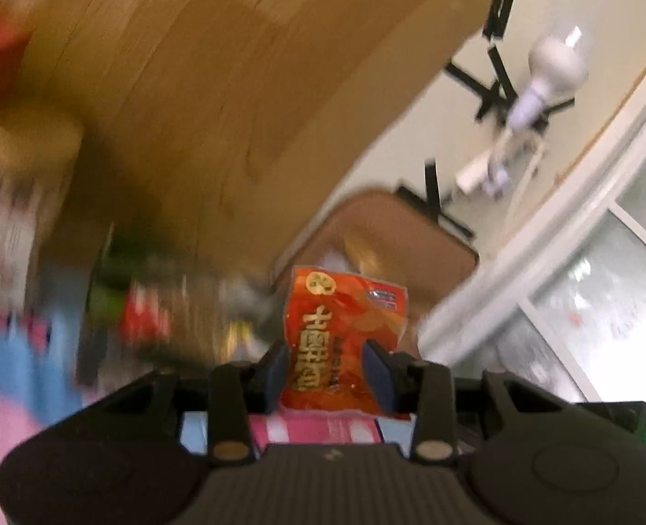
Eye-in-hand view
Query: Is the spot at <508, 60> more in the foreground than the spot at <65, 248>?
Result: nope
Query: Is the spot at <310, 57> more in the foreground than the spot at <192, 350>?
Result: nope
Query: Is the spot at <574, 224> more in the foreground than the spot at <335, 235>?
Result: nope
Query: how far apart the spot at <192, 350> and the spot at <508, 60>
Result: approximately 504 millimeters
Query: Compute the depth of the spot at <414, 308> in camera coordinates.
Result: approximately 646 millimeters
Query: Say how far the spot at <414, 308> is from the spot at <335, 235>.
Result: approximately 282 millimeters
